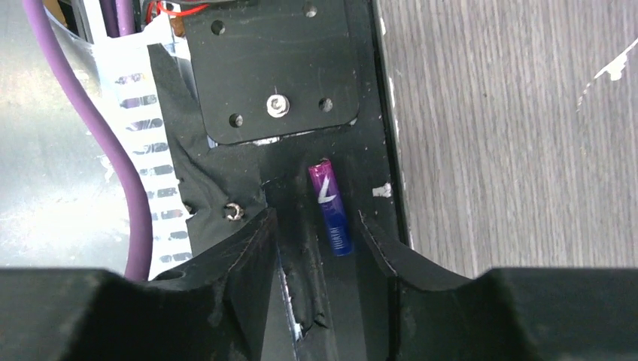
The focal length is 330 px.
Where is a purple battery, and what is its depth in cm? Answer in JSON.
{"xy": [322, 174], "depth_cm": 14.9}
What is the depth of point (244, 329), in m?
0.08
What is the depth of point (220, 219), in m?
0.16
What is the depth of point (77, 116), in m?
0.15
